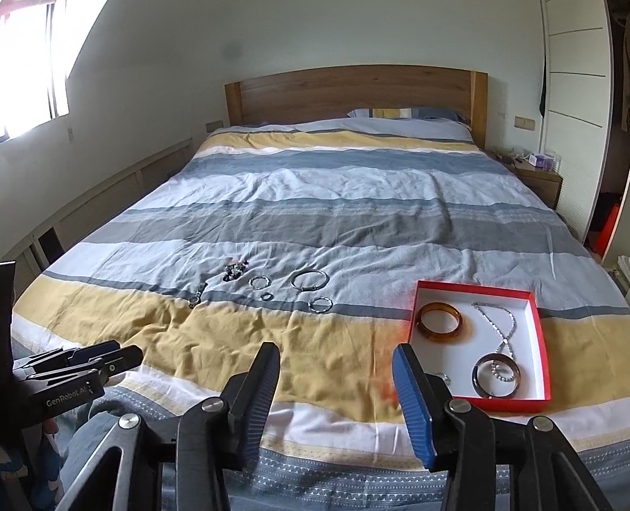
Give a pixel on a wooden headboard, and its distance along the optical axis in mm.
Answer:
(353, 96), 1751 mm

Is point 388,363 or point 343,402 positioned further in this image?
point 388,363

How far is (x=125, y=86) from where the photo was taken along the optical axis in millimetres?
1399

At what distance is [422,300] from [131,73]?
86.59 inches

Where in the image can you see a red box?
(542,331)

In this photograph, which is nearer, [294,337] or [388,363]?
[388,363]

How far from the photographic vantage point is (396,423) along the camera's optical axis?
30.0 cm

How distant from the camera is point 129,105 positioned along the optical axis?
149.2 centimetres

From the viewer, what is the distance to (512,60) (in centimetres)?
132.0

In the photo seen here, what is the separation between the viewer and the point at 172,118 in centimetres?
194.2

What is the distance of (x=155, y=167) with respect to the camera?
1887 mm

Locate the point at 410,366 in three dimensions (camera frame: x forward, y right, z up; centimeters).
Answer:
(9.7, 3.5, -4.1)

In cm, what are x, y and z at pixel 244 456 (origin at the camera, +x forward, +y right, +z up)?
(6.1, -2.0, -5.1)

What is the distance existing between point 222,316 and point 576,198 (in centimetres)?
187.7

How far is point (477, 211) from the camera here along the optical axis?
71.3cm

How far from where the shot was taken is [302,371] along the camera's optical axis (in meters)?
0.375

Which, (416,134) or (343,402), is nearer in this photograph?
(343,402)

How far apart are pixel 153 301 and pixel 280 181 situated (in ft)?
2.266

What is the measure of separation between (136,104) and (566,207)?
2.917 m
